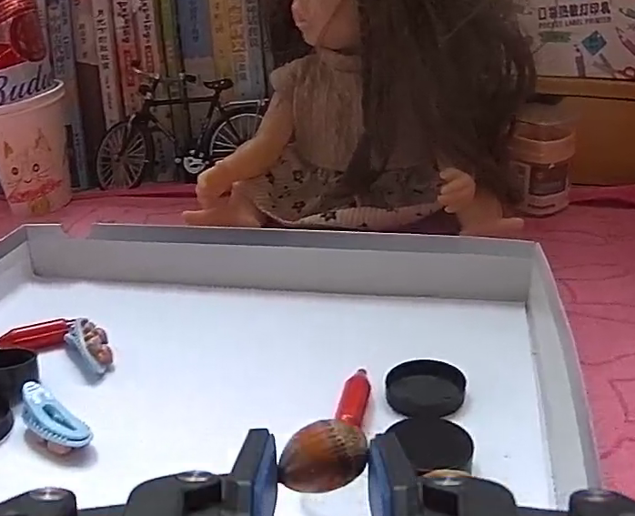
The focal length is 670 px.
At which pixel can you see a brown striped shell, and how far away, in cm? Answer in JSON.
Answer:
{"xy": [320, 454], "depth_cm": 14.7}

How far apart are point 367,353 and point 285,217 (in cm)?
17.2

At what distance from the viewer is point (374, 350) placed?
310 millimetres

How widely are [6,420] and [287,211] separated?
0.253m

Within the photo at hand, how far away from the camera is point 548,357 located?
27.4 centimetres

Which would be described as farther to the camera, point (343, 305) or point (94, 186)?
point (94, 186)

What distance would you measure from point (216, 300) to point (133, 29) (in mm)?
309

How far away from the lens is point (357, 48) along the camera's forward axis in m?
0.417

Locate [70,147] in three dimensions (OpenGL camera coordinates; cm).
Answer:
(-21.7, 9.8, -56.5)

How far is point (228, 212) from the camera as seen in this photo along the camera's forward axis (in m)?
0.442

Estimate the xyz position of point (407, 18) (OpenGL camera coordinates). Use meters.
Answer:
(0.051, 0.138, -0.373)

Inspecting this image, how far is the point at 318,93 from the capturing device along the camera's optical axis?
0.450m

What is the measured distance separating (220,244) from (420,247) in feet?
0.357

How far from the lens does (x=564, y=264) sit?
1.290 ft

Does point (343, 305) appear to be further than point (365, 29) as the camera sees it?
No

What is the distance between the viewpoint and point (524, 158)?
0.451 meters

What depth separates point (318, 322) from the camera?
33.4 centimetres

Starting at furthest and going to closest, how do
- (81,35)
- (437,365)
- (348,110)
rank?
(81,35) → (348,110) → (437,365)

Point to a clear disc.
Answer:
[340, 509]
